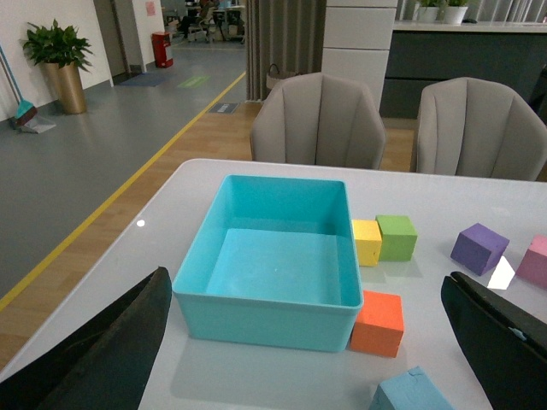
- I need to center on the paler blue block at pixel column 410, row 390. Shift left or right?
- Right
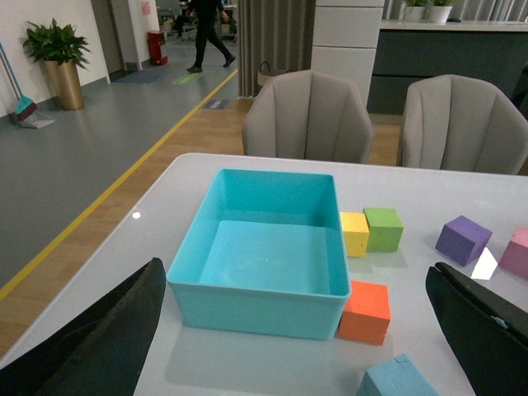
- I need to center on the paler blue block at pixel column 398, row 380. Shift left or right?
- Right
